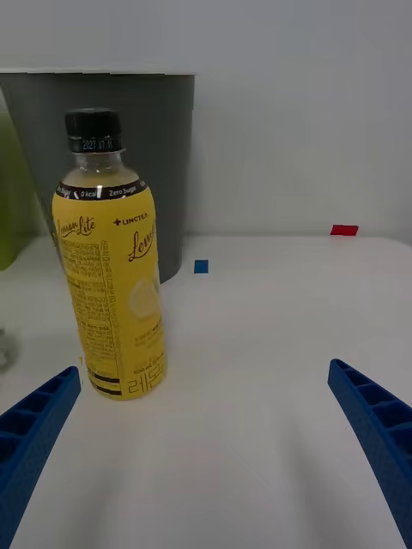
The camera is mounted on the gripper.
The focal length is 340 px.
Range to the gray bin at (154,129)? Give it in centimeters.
31.4 cm
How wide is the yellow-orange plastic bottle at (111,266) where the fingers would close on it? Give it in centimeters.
6.0 cm
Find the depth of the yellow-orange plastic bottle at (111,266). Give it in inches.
8.0 in
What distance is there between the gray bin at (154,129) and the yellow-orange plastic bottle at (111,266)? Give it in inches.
6.8 in
